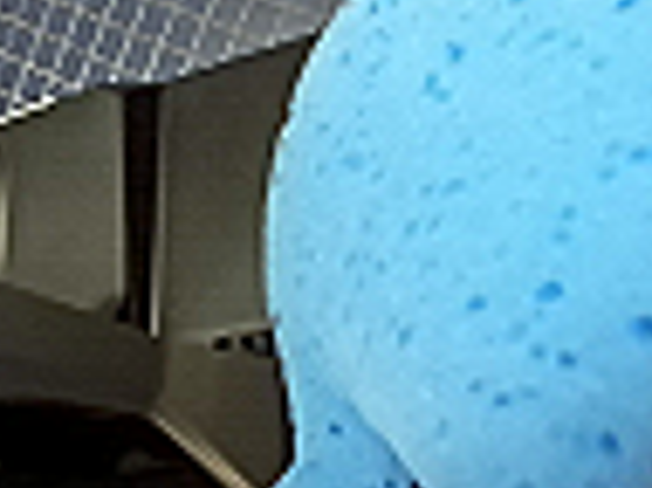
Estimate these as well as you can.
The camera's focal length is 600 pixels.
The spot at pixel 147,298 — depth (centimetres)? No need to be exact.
Roughly 51 cm.
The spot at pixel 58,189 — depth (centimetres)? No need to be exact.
Roughly 54 cm.
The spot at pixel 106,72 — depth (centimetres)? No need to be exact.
Roughly 82 cm.
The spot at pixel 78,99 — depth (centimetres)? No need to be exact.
Roughly 54 cm.
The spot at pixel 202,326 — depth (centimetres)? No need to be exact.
Roughly 51 cm.
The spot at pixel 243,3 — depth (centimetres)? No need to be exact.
Roughly 76 cm.
